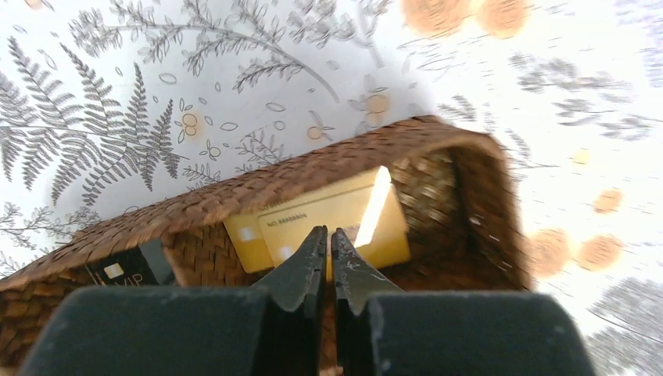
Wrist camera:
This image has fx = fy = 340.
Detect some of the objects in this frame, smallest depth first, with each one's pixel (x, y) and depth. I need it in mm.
- yellow card: [373, 218], 205 mm
- yellow card: [244, 232], 208 mm
- brown wicker basket: [453, 185], 216 mm
- black card: [130, 267], 221 mm

